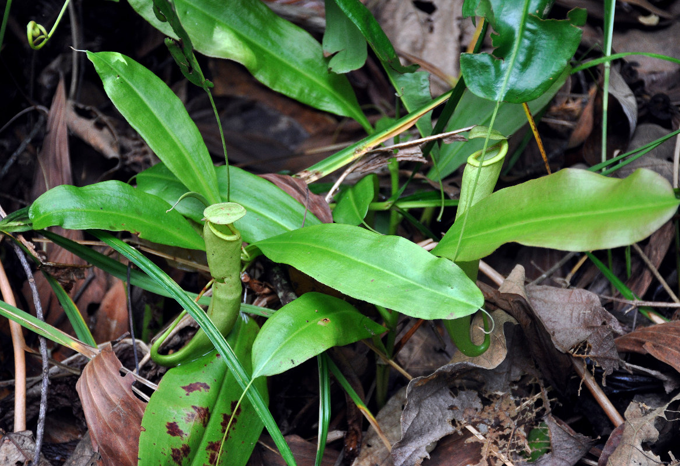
Depth reading at pixel (661, 23) (cm)? 49.3 centimeters.
Determine whether the broad green leaf seen at (377, 270) is located at a distance greater than 50 centimeters from the camera. No.
Which is further into the scene, the insect-damaged leaf seen at (307, 332) or the thin dry stick seen at (598, 392)? The thin dry stick.
which one is more distant pixel (523, 64) or pixel (309, 379) Pixel (309, 379).
What's the spatial distance between the curled dry leaf seen at (570, 320) and the thin dry stick seen at (598, 392) (cm)? 4.7 centimeters.
